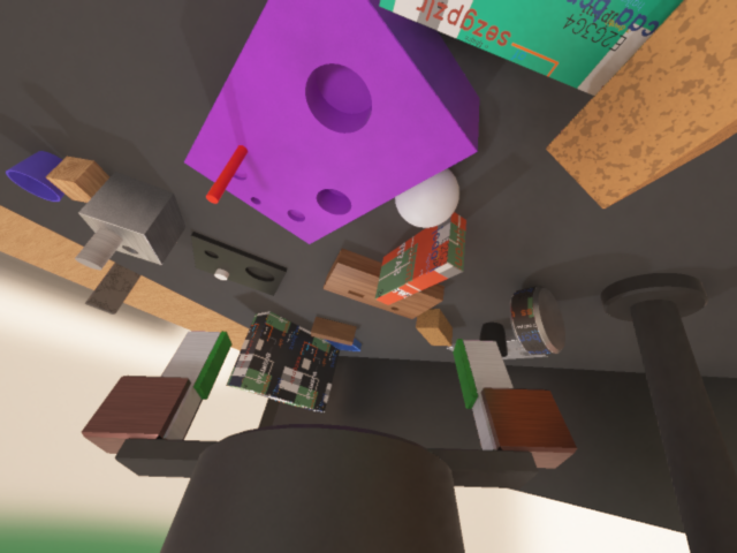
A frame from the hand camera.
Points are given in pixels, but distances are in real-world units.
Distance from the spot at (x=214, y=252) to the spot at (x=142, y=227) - 0.135 meters
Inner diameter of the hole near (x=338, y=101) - 0.039 meters
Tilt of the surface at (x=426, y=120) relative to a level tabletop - 0°
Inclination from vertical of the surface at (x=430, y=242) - 0°
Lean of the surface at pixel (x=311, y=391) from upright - 0°
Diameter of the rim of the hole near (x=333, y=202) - 0.030 meters
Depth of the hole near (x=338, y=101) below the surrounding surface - 0.021 meters
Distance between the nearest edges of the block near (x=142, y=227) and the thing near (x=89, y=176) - 0.009 meters
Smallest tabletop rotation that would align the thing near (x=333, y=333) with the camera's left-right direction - 8°
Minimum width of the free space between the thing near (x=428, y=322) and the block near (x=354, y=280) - 0.010 meters
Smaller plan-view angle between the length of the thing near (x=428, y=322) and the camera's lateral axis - 62°
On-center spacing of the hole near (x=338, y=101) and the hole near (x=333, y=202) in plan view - 0.085 meters
